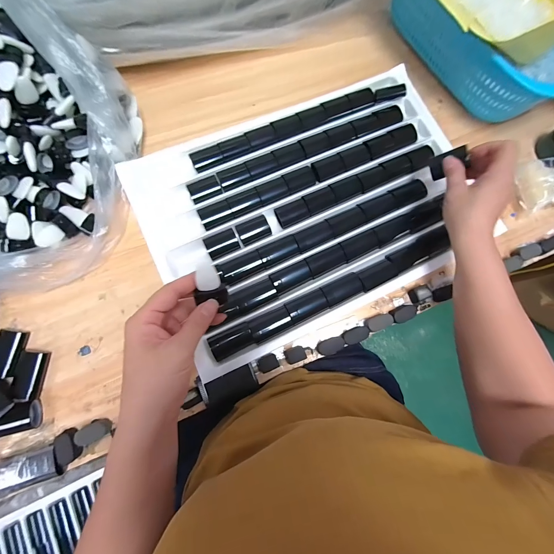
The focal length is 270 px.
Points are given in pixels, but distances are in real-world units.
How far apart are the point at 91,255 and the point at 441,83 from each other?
65.0 cm

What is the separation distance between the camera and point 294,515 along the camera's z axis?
6.81 inches

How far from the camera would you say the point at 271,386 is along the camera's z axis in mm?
367

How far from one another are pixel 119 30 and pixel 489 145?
0.51m

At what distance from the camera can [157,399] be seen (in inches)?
8.97

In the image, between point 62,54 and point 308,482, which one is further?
point 62,54

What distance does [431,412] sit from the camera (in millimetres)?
970

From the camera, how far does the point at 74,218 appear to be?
380 mm

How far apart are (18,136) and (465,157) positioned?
1.907ft

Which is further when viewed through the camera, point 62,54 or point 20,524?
point 20,524

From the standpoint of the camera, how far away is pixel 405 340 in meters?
1.10

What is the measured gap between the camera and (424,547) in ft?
0.48

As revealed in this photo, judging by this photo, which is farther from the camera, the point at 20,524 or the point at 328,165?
the point at 20,524

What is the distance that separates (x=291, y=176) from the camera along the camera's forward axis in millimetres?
419

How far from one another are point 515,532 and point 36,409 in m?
0.48

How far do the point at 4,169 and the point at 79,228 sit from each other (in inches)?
4.98

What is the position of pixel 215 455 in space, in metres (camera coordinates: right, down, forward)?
(-0.066, 0.190, 0.291)

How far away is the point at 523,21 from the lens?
43.7 cm

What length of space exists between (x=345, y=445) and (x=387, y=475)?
33 millimetres

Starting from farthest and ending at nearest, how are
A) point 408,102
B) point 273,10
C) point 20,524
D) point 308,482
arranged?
1. point 20,524
2. point 408,102
3. point 273,10
4. point 308,482

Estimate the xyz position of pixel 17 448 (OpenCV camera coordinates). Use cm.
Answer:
(-33.2, 21.9, 35.0)

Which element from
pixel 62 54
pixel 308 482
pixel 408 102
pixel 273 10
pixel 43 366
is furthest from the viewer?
pixel 408 102

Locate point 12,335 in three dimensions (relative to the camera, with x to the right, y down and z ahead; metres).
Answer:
(-0.350, 0.077, 0.362)
